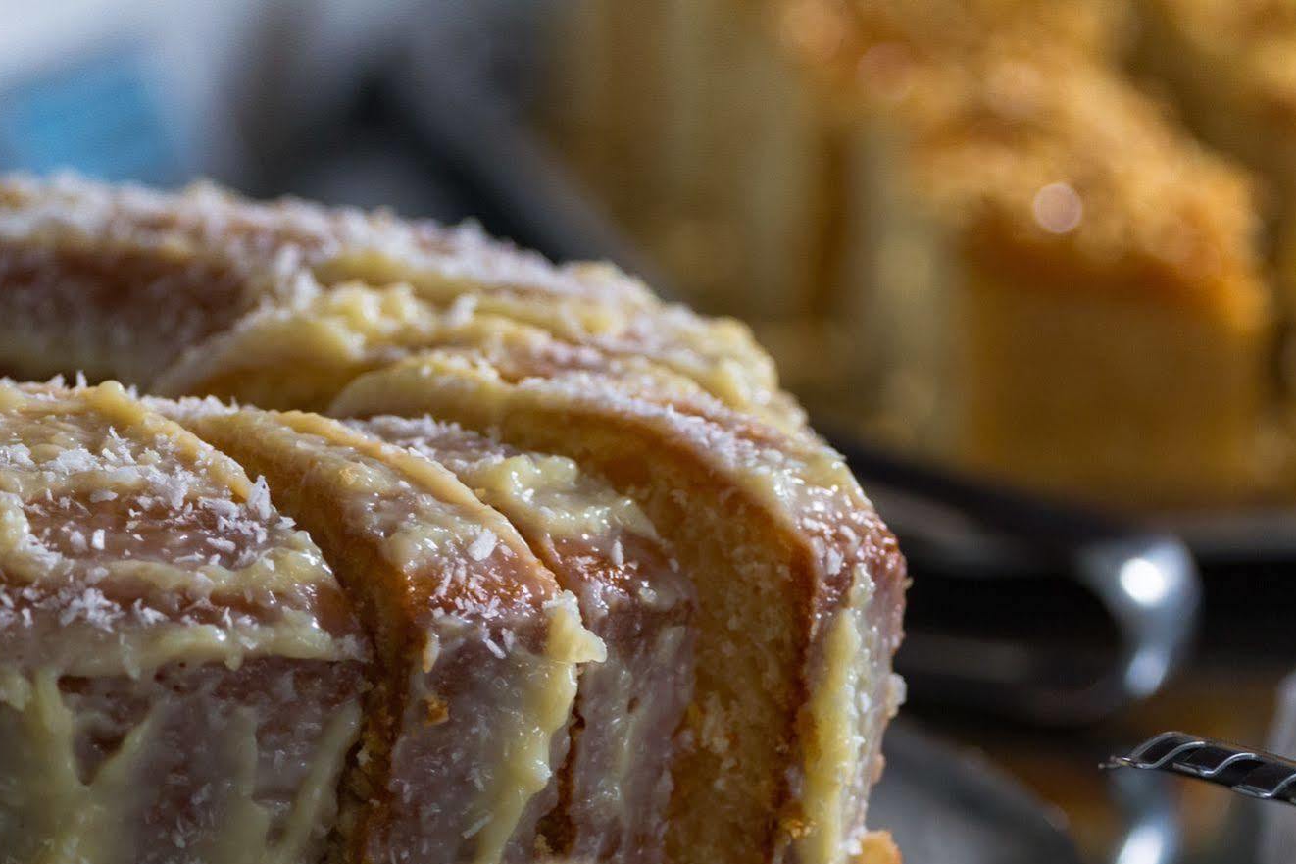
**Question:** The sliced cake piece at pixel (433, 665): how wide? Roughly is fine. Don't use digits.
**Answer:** Three centimetres.

